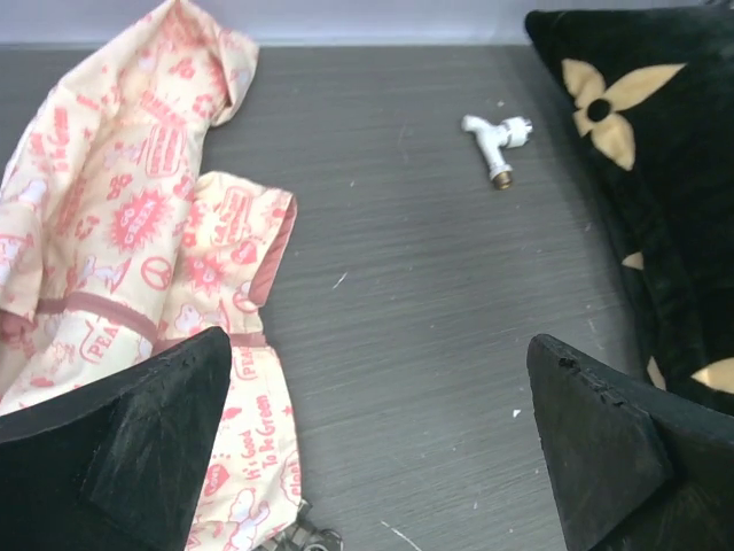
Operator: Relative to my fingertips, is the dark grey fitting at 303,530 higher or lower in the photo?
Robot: The dark grey fitting at 303,530 is lower in the photo.
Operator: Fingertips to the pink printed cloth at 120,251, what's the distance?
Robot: Roughly 37.4 cm.
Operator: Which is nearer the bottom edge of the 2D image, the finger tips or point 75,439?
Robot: Point 75,439 is closer to the bottom edge than the finger tips.
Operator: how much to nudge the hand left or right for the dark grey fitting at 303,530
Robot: 7.3 cm to the left, more or less.
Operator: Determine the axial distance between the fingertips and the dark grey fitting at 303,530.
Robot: It's 3.1 cm.
